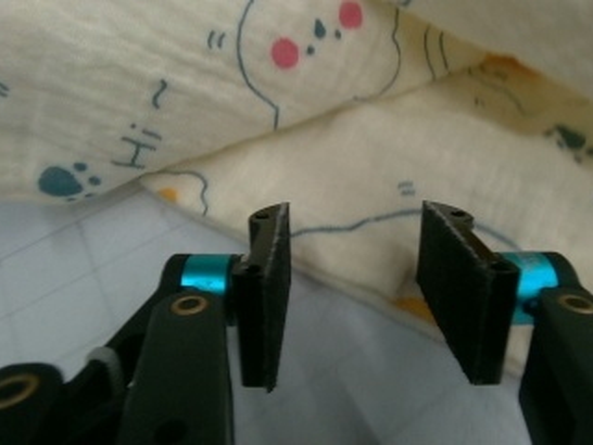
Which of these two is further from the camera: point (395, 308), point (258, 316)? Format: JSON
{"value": "point (395, 308)"}

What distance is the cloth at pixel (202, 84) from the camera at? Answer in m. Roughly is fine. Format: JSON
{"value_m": 0.11}

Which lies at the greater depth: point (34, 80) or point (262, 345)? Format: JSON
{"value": "point (34, 80)"}

